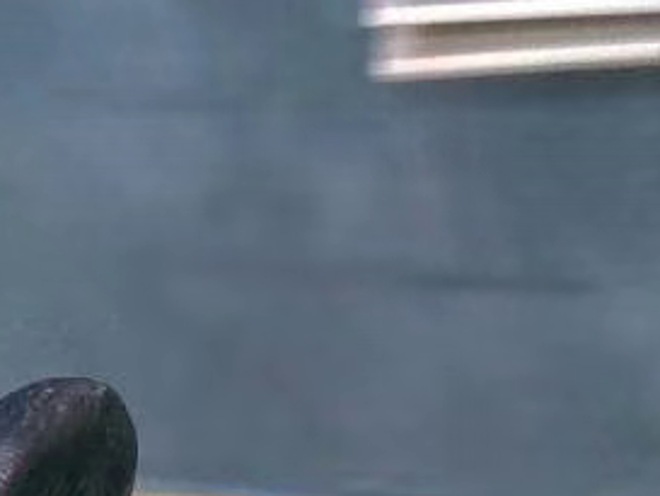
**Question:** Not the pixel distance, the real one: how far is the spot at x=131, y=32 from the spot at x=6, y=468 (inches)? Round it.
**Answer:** 22

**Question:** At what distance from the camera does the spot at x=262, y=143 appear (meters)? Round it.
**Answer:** 0.62

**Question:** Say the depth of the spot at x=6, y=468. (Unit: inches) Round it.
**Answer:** 3

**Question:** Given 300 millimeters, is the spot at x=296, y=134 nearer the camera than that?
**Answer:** No

